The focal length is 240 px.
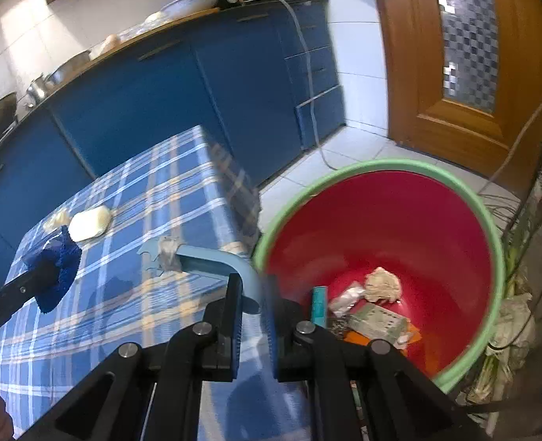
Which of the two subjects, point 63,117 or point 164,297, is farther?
point 63,117

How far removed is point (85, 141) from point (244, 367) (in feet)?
2.315

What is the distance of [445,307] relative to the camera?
0.815 feet

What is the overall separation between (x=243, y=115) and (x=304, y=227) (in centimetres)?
72.3

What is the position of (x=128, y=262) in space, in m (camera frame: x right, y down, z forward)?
(-0.150, 0.045, 0.222)

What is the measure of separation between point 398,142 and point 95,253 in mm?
1318

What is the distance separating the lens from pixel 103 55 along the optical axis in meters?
0.425

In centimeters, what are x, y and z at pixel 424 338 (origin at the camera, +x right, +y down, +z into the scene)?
(24.7, 18.5, 29.3)

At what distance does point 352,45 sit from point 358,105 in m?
0.351

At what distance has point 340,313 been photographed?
0.378 m

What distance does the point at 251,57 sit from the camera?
2.479ft

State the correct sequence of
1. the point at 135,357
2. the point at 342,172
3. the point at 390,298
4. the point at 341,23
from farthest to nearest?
the point at 341,23 → the point at 390,298 → the point at 342,172 → the point at 135,357

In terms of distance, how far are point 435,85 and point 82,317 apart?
1.269 meters

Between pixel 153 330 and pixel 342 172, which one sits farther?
pixel 342 172

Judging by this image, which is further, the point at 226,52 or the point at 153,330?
the point at 226,52

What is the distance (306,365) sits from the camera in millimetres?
69

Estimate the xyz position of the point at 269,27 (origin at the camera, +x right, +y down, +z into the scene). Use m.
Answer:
(0.011, -0.757, 0.730)

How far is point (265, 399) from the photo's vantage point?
116 millimetres

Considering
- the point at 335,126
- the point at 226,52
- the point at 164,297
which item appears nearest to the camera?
the point at 164,297

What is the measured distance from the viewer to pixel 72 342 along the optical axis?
163 millimetres

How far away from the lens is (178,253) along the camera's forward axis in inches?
4.82

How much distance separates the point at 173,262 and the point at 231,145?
2.713 feet

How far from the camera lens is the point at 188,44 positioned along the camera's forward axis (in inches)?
22.88
